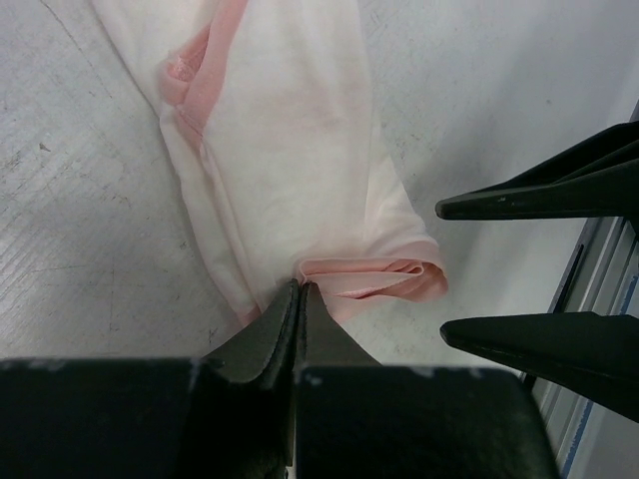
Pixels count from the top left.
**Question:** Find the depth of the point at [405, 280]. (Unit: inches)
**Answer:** 6.2 in

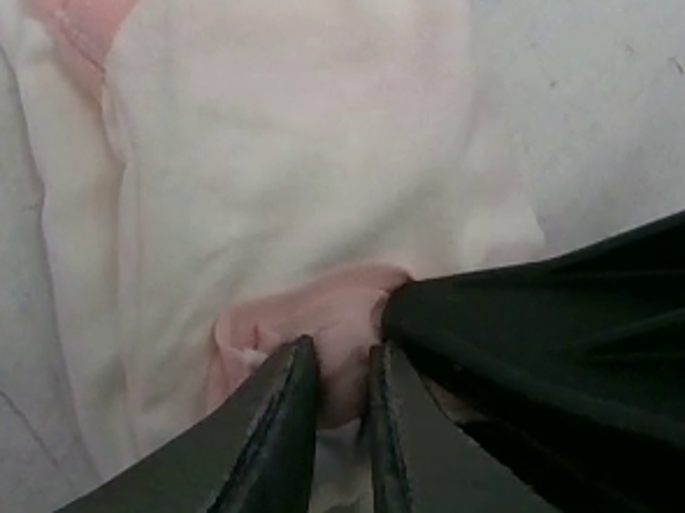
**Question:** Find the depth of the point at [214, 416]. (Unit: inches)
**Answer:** 4.2 in

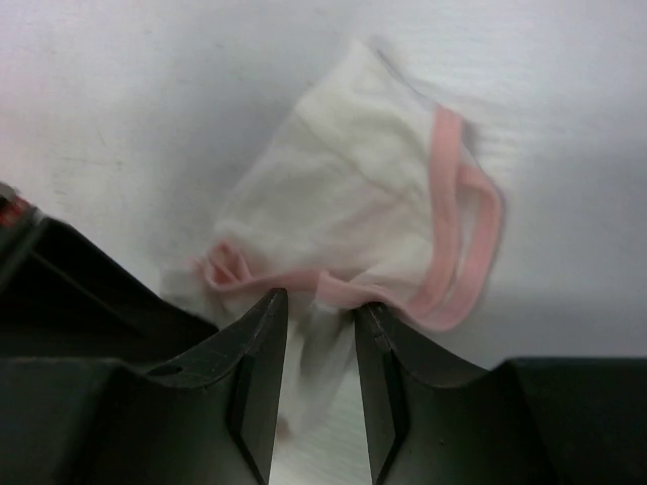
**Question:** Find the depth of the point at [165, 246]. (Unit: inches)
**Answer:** 7.8 in

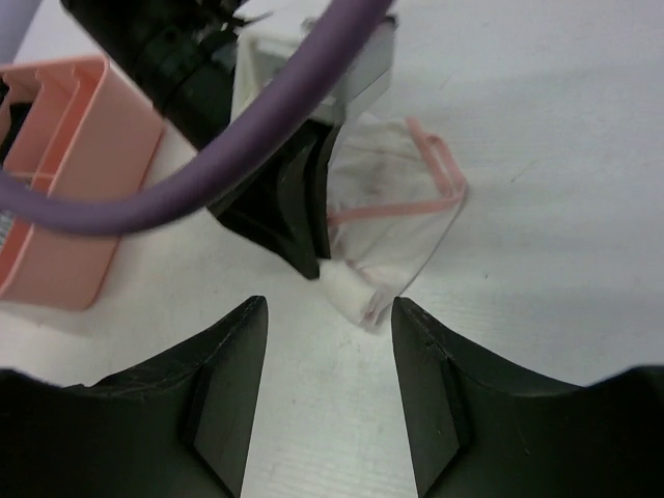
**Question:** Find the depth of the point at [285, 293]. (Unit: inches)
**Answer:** 12.2 in

